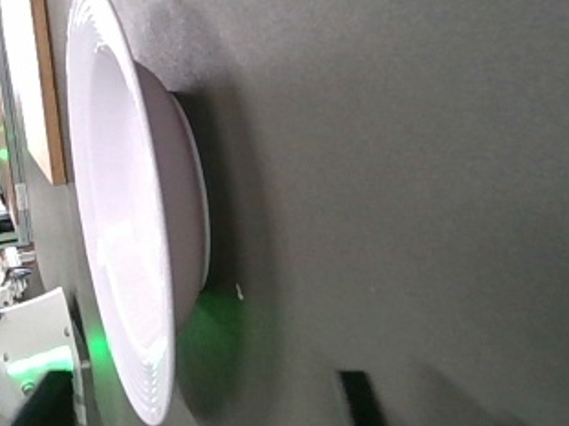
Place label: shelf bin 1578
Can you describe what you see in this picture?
A pale bowl or plate with a wide rim sits on a plain grey surface, seen sideways, with a wood-edged object and some equipment at the left edge and a green glow near the bottom.
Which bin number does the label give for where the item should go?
Bin 1578
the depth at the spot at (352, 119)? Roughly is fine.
189 mm
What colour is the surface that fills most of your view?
The surface is grey.
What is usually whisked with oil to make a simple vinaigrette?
Vinegar
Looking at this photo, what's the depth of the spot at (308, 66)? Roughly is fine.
207 mm
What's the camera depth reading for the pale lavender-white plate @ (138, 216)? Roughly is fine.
395 mm
